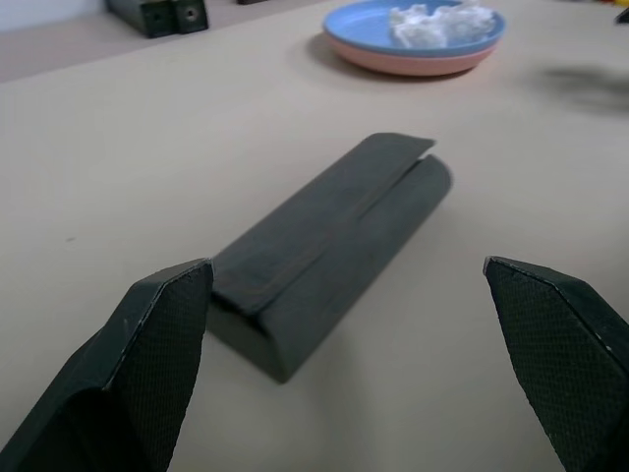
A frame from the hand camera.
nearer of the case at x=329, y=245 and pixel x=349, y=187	The case at x=329, y=245
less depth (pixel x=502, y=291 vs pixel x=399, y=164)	Pixel x=502, y=291
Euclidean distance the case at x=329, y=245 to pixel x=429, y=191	0.079 m
